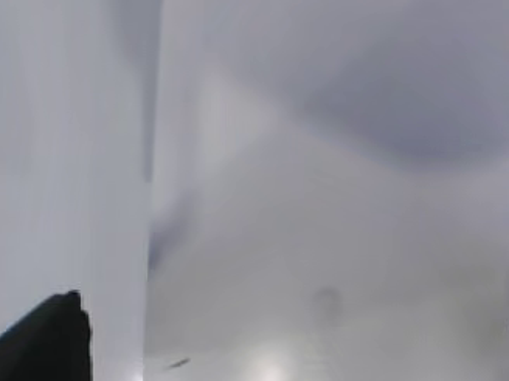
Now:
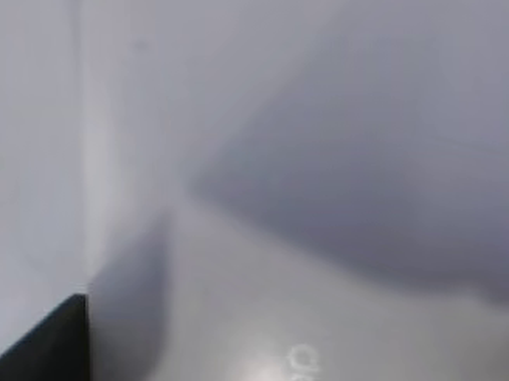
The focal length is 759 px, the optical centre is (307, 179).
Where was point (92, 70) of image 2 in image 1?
[164, 59]
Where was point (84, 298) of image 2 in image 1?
on the gripper
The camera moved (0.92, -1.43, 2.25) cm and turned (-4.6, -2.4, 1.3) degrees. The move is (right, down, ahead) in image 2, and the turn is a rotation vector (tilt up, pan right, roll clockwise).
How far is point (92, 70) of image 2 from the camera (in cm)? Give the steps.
Same point in image 1: (164, 59)
Lens distortion: small
Corrected for the turn = (164, 59) rotated by (4.6, 2.4, -1.3) degrees = (191, 0)
Parallax in x = 191 - 92 = 99 px
Pixels from centre = 191 - 307 = -116 px
Depth = (focal length * move right - pixels from centre * move ahead) / parallax = (759 * 0.92 - (-116) * 2.25) / 99 = (698.28 - (-261)) / 99 = 959.28 / 99 = 9.7 cm
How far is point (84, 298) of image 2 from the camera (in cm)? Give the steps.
Same point in image 1: it moves with the camera, so can't triangulate
Estimated depth ≈ 11.3 cm
